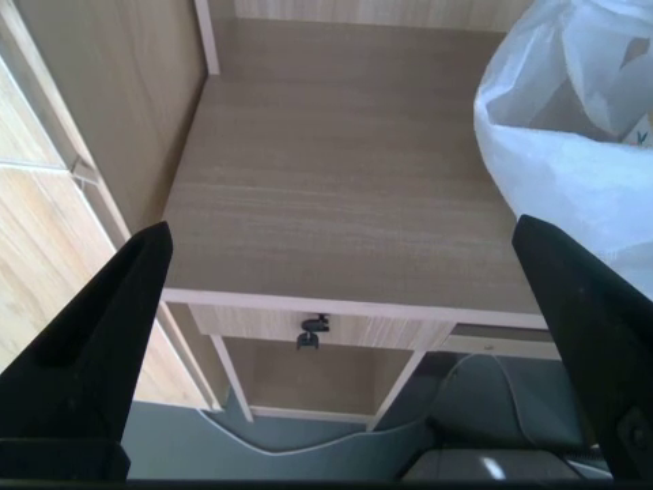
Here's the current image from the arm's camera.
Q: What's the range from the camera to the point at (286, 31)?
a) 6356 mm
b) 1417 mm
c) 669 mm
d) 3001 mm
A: c) 669 mm
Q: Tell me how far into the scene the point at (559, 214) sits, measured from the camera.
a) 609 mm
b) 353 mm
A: b) 353 mm
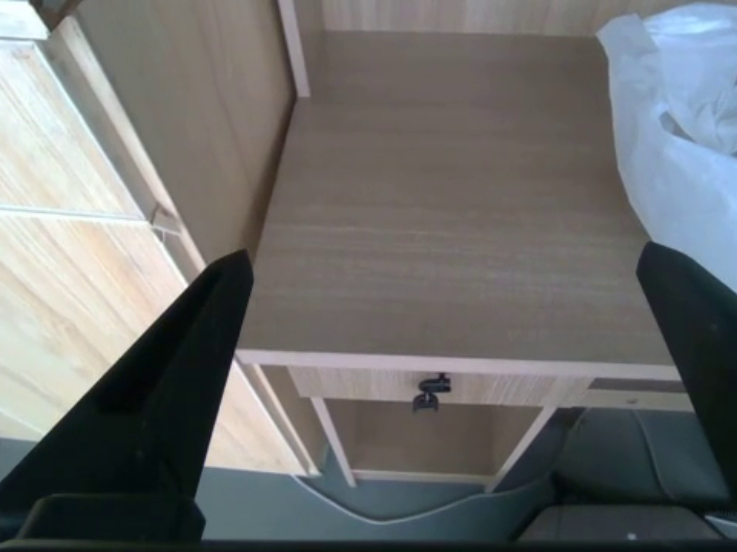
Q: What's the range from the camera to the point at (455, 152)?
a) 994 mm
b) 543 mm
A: b) 543 mm
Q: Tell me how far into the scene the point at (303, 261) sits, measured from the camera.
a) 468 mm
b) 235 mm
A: a) 468 mm
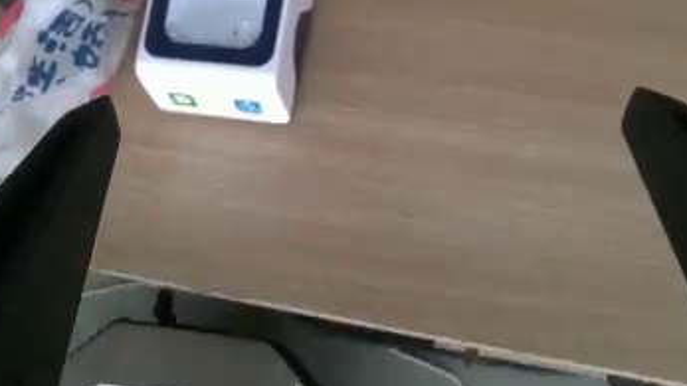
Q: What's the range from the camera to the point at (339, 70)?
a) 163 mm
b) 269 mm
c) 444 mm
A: c) 444 mm
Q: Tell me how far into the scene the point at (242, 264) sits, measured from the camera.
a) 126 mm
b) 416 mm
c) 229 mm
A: b) 416 mm
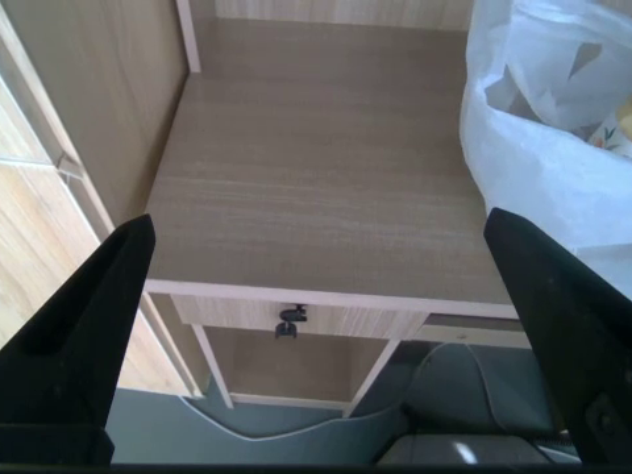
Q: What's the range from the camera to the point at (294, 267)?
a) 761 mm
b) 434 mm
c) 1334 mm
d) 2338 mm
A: b) 434 mm
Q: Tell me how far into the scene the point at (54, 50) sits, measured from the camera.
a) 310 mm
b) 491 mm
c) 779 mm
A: a) 310 mm
